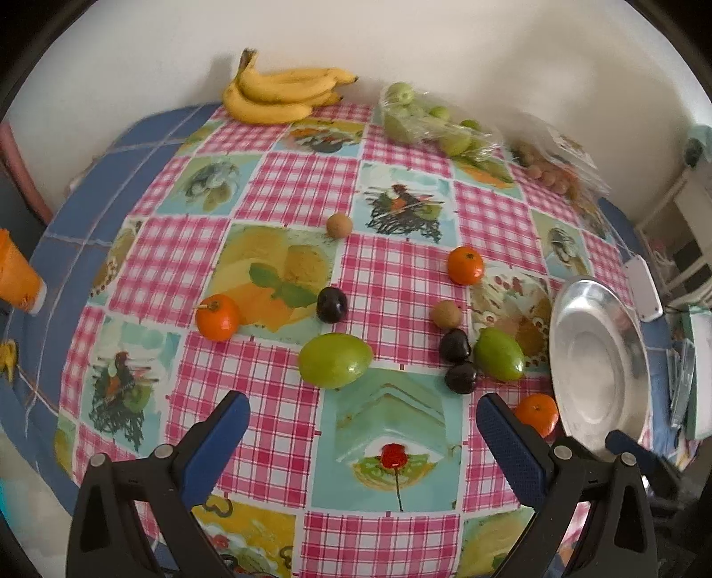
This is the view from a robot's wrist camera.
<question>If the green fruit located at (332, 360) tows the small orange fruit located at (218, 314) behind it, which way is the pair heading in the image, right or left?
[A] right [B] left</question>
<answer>[A]</answer>
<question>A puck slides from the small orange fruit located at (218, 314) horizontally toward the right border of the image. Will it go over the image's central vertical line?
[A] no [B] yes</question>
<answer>[B]</answer>
